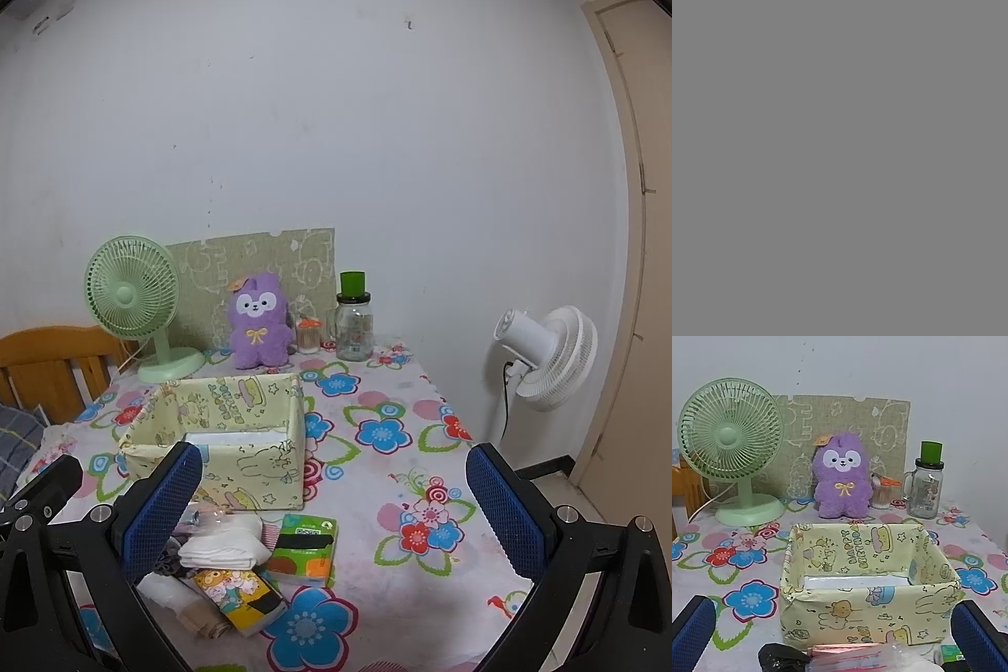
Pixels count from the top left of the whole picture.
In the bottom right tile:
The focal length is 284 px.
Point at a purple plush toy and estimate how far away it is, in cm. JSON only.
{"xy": [841, 481], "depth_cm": 65.2}
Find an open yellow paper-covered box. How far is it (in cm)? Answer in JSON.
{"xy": [866, 609], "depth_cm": 27.6}
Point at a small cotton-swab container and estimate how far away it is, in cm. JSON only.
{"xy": [882, 494], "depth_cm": 71.6}
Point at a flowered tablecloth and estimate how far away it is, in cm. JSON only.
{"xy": [738, 564], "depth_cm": 47.8}
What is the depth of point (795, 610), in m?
0.269
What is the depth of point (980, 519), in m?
0.849
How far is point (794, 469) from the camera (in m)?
0.762
